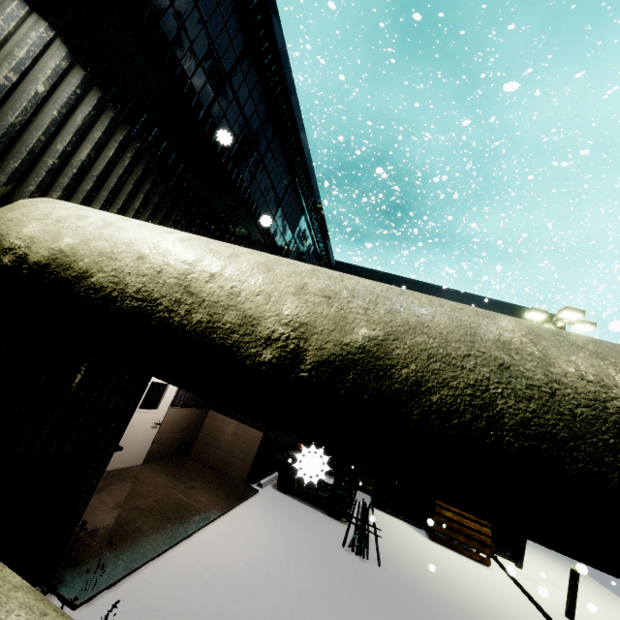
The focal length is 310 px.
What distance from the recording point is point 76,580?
3764 mm

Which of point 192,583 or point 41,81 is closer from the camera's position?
point 41,81

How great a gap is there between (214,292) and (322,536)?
850 cm

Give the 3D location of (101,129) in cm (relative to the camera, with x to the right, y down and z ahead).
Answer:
(-187, -162, 277)

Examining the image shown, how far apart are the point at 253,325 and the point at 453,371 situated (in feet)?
3.13

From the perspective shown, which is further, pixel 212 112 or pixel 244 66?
pixel 244 66

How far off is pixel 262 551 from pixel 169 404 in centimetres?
411

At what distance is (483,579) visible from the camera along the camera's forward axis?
9117mm

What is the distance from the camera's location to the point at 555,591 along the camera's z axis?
33.0ft

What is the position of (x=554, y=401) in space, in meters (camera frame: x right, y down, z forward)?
(0.97, 0.36, 1.23)

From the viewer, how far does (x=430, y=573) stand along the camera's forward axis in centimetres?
813

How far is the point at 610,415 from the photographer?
118 cm

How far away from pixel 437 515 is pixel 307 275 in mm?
13107

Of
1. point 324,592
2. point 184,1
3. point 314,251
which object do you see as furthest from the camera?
point 314,251

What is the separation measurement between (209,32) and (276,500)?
34.0 ft

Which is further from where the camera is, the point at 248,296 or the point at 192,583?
the point at 192,583

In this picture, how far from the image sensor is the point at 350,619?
200 inches

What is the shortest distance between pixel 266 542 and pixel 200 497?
1.86 m

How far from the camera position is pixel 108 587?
12.7ft

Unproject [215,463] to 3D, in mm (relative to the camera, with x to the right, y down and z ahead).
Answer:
(-2909, 4729, 9547)

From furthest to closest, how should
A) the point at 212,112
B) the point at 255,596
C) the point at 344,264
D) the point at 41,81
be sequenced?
the point at 344,264 → the point at 255,596 → the point at 212,112 → the point at 41,81

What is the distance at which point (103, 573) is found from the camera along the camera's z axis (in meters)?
3.76

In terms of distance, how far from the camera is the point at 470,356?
135cm
